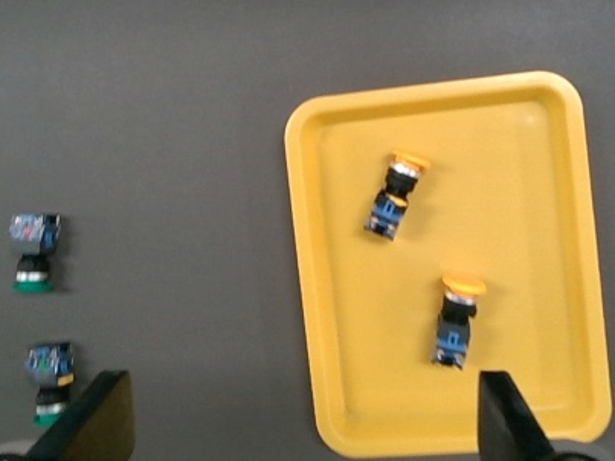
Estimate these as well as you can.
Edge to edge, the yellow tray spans 26.6 centimetres.
